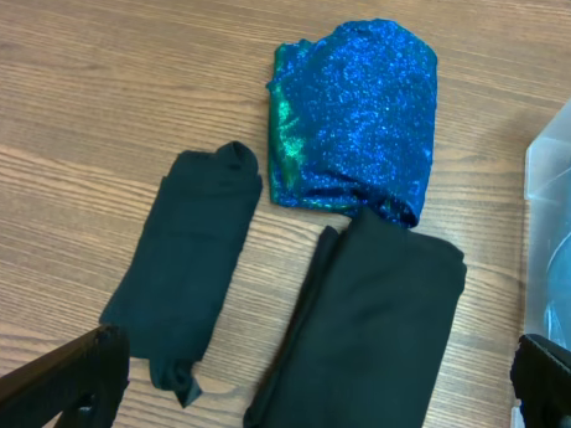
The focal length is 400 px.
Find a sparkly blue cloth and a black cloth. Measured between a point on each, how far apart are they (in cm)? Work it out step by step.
Sparkly blue cloth: at (352, 86), depth: about 37.7 cm
Black cloth: at (167, 298), depth: about 35.2 cm
Offset in the image plane: about 25.3 cm
Depth offset = 37.7 - 35.2 = 2.5 cm
Straight-line distance = sqrt(offset in the image plane^2 + depth offset^2) = sqrt(25.3^2 + 2.5^2) = 25.4 cm
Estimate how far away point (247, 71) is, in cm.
46.2
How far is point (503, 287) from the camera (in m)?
0.395
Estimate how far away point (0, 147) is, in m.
0.421
